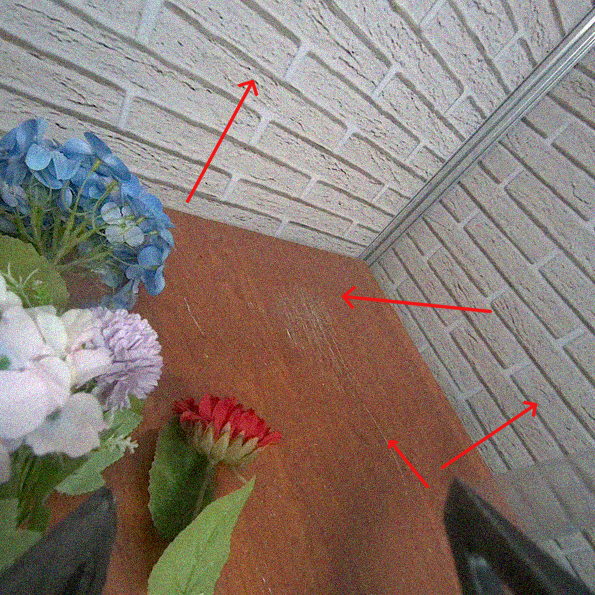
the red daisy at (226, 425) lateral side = left
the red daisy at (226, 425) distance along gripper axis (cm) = 13.8
